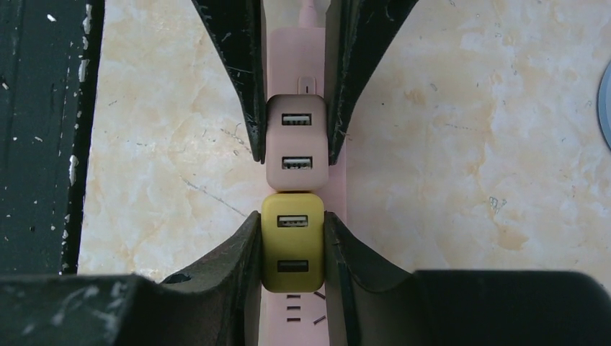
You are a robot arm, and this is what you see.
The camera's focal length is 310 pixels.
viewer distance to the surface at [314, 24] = 8.1 in.
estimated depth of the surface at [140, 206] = 7.7 in.
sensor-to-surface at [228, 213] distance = 7.8 in.
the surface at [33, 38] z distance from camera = 7.7 in.
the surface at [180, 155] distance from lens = 7.8 in.
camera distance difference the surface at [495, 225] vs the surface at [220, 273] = 5.0 in.
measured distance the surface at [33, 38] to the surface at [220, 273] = 8.8 in.
